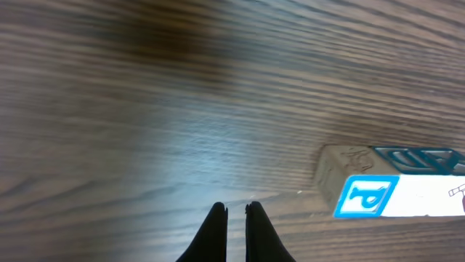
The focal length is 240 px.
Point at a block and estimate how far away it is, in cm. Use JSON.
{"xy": [378, 181], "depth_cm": 12.2}
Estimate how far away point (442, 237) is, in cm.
20.2
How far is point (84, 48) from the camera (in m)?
0.107
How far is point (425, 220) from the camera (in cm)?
18.9
